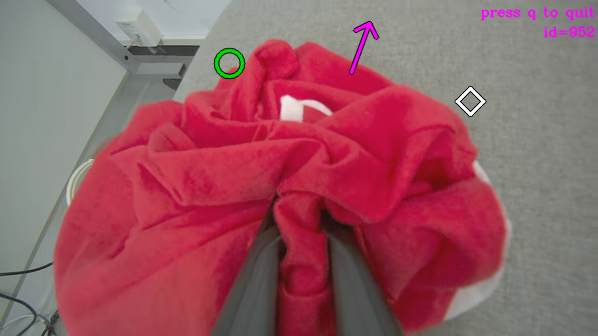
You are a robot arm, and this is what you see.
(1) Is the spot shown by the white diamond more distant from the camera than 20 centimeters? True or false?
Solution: false
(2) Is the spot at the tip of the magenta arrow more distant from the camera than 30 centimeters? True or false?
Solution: false
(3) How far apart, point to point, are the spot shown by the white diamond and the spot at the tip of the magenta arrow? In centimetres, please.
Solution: around 9.3 centimeters
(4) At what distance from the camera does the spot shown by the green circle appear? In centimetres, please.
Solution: around 19.7 centimeters
